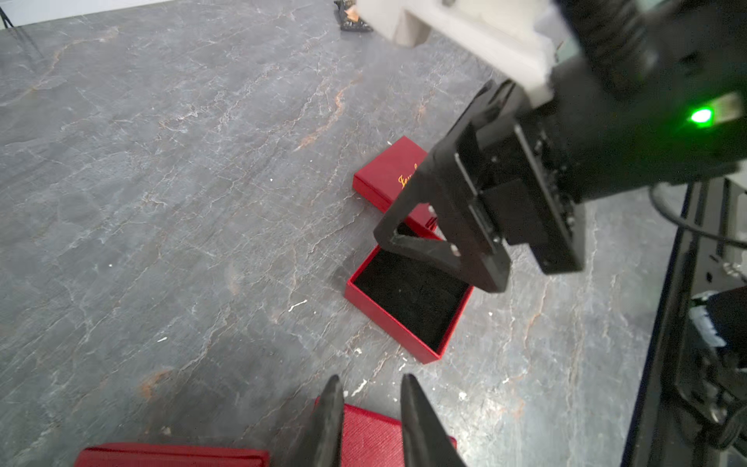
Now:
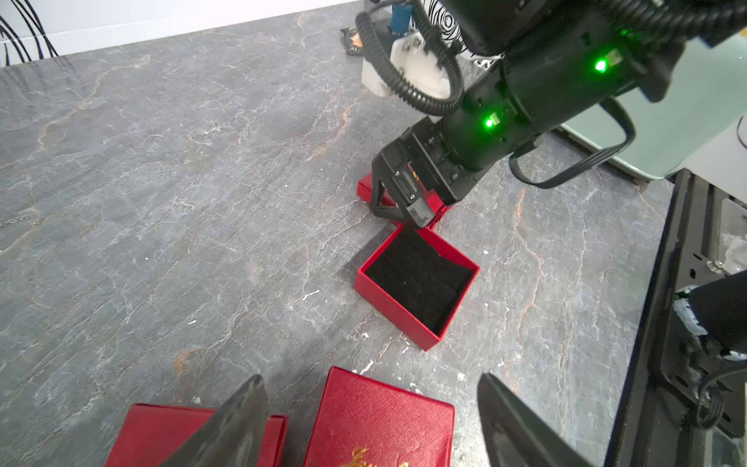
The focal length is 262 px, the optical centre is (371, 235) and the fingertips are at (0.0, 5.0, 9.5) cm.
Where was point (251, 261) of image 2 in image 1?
[230, 267]
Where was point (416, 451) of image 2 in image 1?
out of view
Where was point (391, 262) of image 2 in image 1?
[384, 267]
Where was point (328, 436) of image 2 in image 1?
out of view
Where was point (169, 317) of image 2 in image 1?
[135, 334]
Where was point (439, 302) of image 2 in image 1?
[438, 311]
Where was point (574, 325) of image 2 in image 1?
[584, 336]
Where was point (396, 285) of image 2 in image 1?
[391, 293]
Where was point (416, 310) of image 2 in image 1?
[413, 322]
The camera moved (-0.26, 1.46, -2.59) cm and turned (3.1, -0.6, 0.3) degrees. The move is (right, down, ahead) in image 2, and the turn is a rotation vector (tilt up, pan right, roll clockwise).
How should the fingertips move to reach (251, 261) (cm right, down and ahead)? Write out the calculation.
Match in image 1: (230, 267)
Lens distortion: small
Corrected for the turn = (230, 267) rotated by (-3.1, 0.6, -0.3) degrees = (233, 282)
Shift in y = 282 - 261 = 21 px
Pixels from centre = 282 - 235 = 47 px
Depth = (focal length * move down - pixels from centre * move ahead) / shift = (262 * 1.46 - 47 * (-2.59)) / 21 = (382.52 - (-121.73)) / 21 = 504.25 / 21 = 24.0 cm
Right of the camera ≈ -11.0 cm
Down from the camera ≈ 2.2 cm
From the fingertips = (right, down, depth) - fingertips = (-11.0, 2.2, 24.0) - (0.0, 5.0, 9.5) = (-11.0, -2.8, 14.5) cm
Would closing now pinch that exact spot? no
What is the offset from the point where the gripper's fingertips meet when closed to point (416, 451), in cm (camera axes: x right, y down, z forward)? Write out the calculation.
Match in image 1: out of view, so can't triangulate
Depth by eye ≈ 15.4 cm
Right of the camera ≈ 2.7 cm
Down from the camera ≈ 11.9 cm
From the fingertips = (right, down, depth) - fingertips = (2.7, 11.9, 15.4) - (0.0, 5.0, 9.5) = (2.7, 6.9, 5.9) cm
Would closing now pinch that exact spot? no
